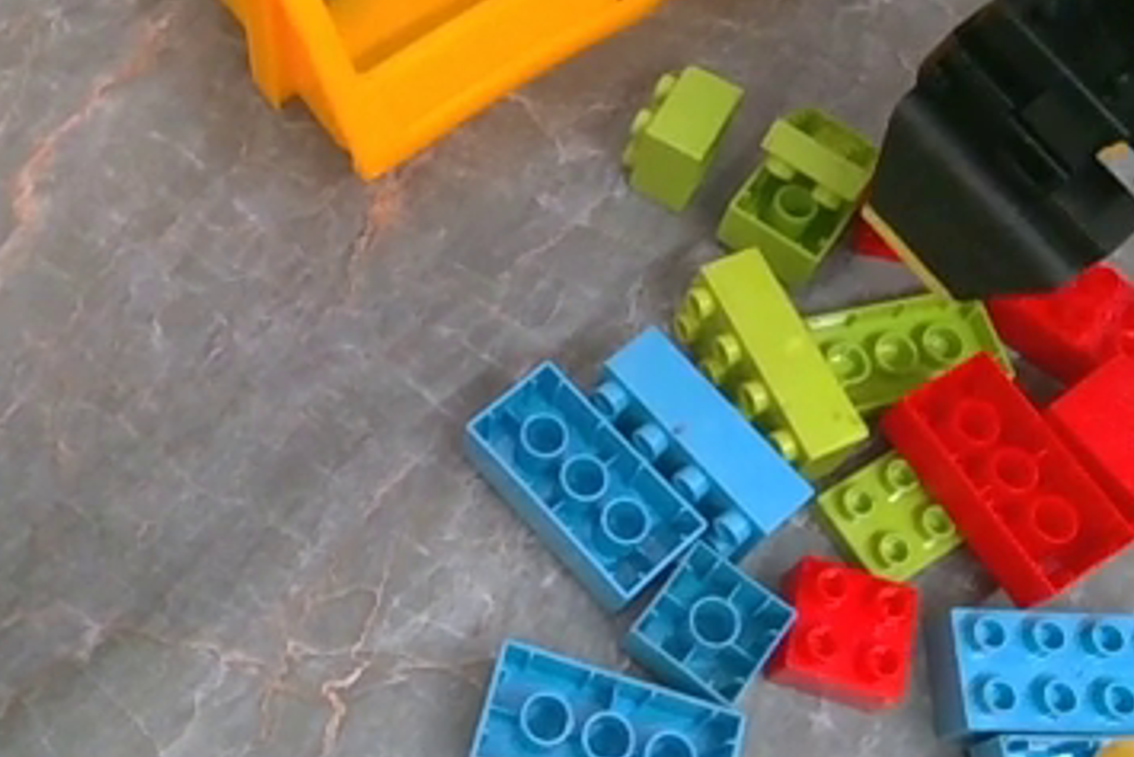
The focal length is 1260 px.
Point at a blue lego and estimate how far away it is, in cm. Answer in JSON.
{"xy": [713, 627], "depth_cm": 33.4}
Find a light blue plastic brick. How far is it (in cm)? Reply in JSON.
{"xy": [614, 742], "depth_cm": 32.0}
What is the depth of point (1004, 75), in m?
0.293
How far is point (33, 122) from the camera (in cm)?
40.9
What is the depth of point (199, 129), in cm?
41.2
